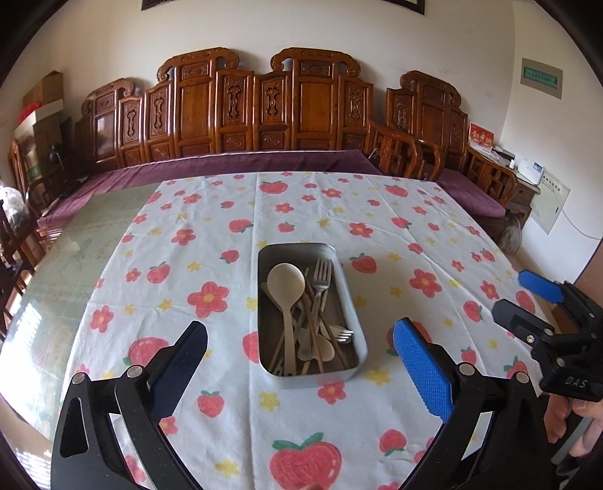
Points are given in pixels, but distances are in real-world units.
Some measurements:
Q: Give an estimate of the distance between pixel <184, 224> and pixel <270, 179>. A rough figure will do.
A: about 0.30 m
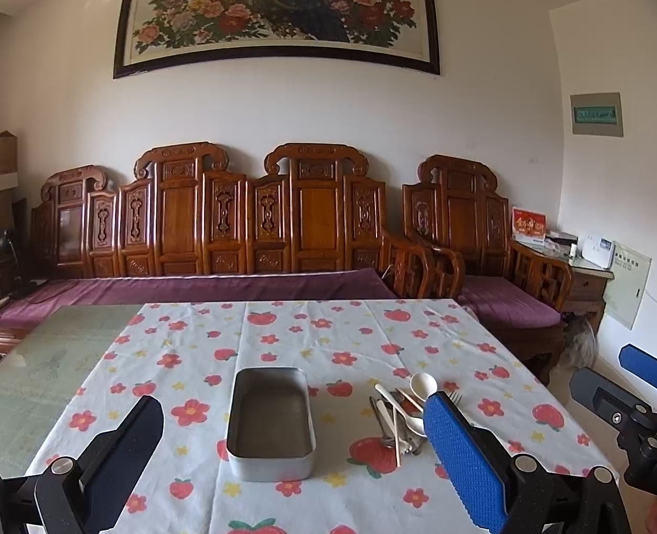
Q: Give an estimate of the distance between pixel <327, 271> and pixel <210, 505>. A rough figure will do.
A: about 1.34 m
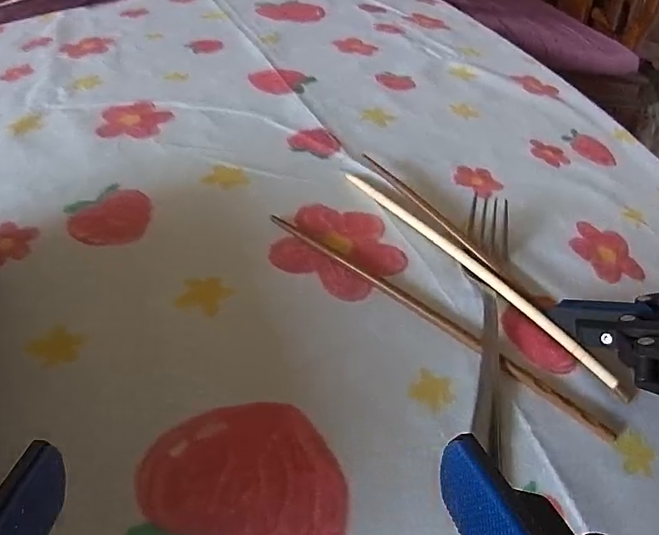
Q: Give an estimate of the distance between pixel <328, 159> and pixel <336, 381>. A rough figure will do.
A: about 0.16 m
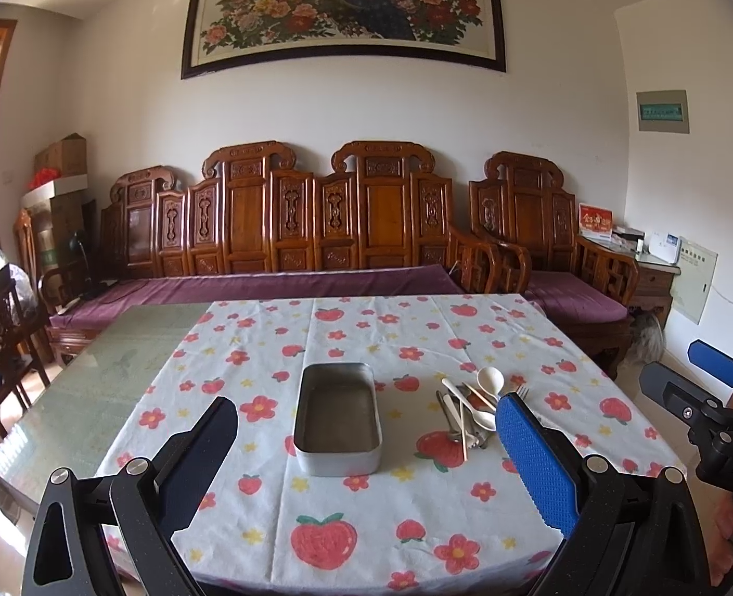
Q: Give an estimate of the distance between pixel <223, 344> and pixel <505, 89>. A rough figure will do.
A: about 1.84 m
